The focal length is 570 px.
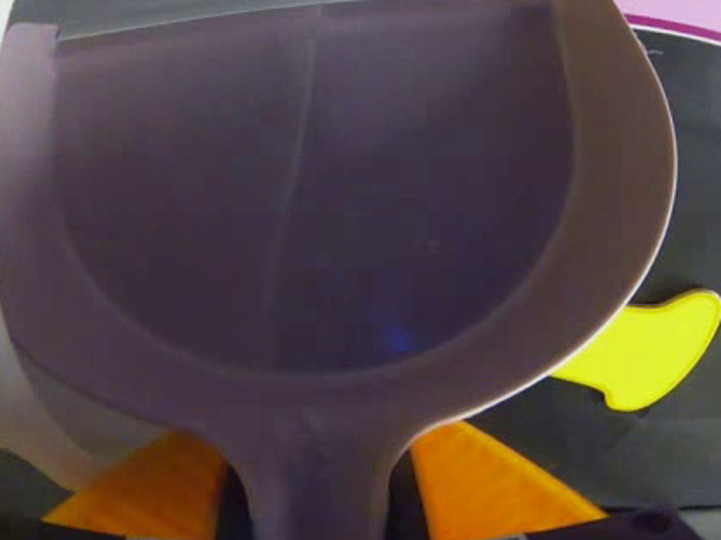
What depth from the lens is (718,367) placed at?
0.54m

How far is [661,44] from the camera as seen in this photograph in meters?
0.35

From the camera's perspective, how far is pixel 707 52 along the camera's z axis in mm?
340

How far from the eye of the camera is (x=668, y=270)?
1.583ft

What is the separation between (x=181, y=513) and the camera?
0.10m

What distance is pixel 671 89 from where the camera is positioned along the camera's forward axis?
37.0 centimetres

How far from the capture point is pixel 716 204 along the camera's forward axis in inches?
16.75

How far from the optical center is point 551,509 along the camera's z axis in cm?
9.4
